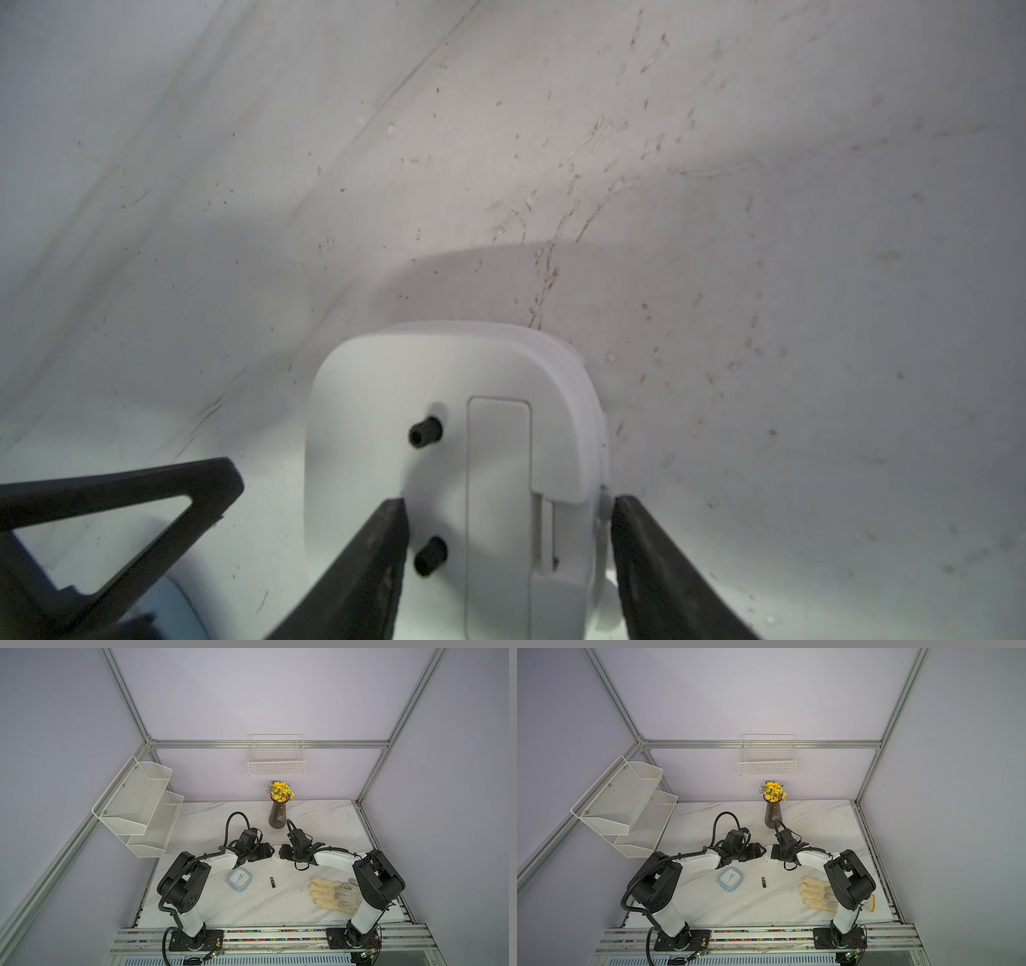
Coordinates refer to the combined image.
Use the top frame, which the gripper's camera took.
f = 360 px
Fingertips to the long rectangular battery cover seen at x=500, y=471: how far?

0.6 inches

